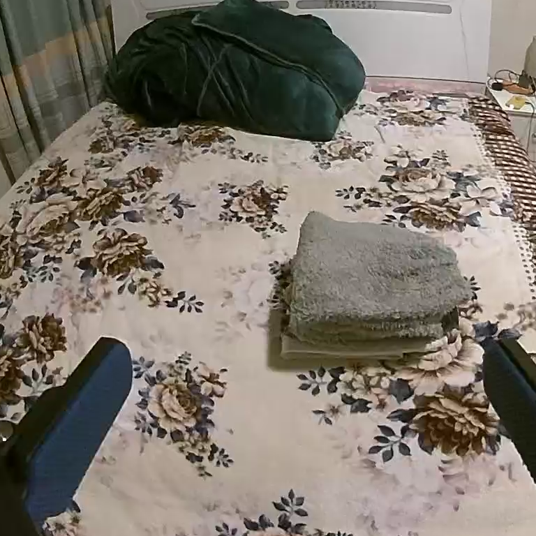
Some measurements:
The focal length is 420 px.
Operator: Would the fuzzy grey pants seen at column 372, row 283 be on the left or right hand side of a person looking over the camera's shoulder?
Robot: Right.
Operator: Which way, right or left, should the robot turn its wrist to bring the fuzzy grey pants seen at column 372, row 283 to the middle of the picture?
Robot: Right.
